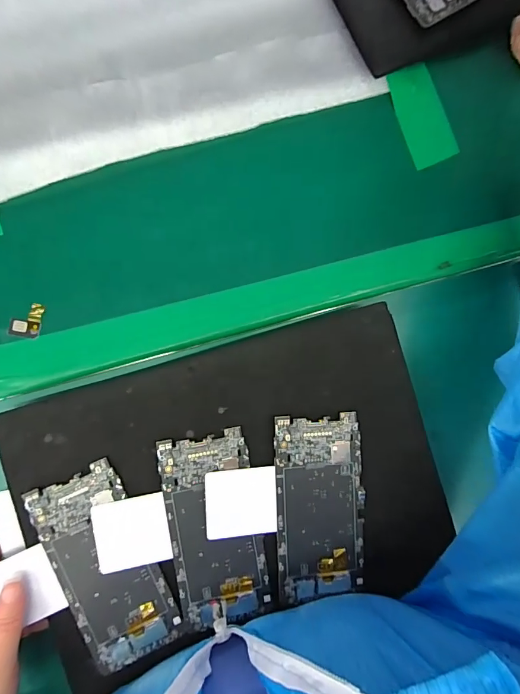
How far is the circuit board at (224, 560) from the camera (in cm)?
30.8
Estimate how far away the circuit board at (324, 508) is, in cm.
31.6
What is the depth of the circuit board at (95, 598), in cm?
30.1
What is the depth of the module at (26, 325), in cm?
32.5
